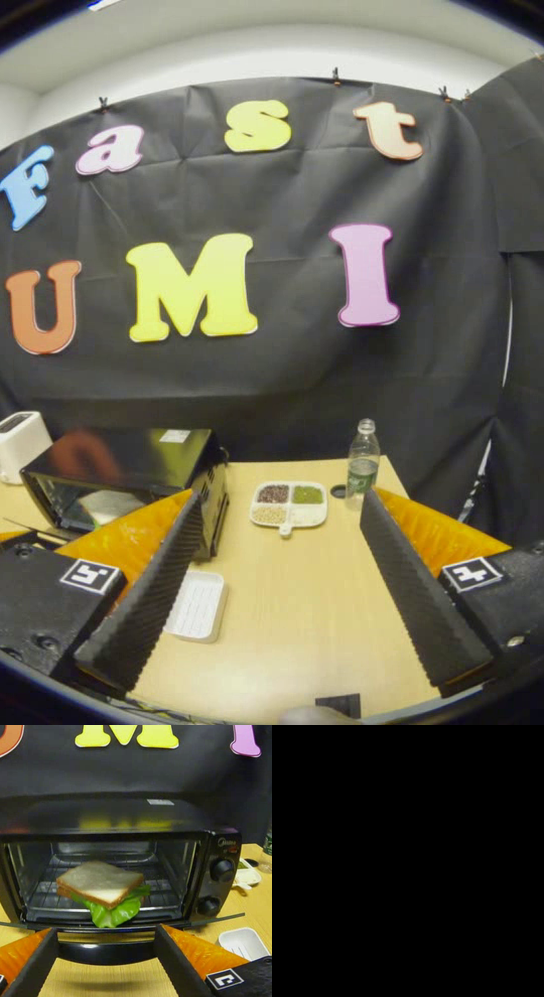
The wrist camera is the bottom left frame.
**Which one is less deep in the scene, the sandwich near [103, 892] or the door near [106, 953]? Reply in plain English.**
For the sandwich near [103, 892] versus the door near [106, 953], closer to the camera is the door.

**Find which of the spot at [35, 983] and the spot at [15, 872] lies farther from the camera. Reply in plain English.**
Between the spot at [35, 983] and the spot at [15, 872], the more distant from the lens is the spot at [15, 872].

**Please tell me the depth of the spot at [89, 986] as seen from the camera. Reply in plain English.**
The z-distance from the camera to the spot at [89, 986] is 21.0cm.

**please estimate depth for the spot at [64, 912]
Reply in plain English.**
The estimated depth of the spot at [64, 912] from the camera is 28.0cm.

